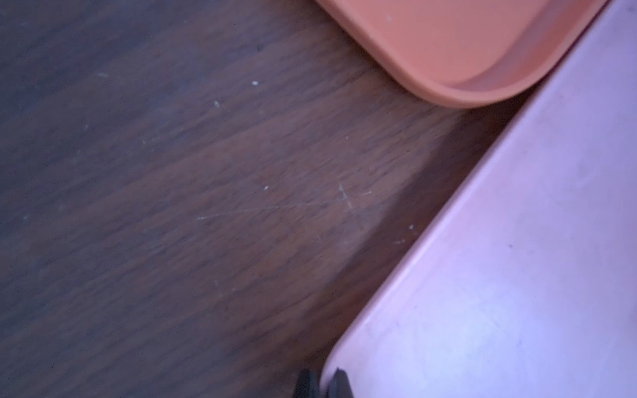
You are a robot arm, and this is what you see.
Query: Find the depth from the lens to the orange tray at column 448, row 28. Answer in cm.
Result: 9 cm
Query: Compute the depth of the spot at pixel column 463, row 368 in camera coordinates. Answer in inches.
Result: 4 in
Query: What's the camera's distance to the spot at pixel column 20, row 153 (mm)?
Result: 86 mm
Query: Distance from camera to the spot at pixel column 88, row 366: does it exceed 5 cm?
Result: yes
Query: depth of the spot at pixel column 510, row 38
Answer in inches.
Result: 4 in
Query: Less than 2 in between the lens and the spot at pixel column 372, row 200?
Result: no
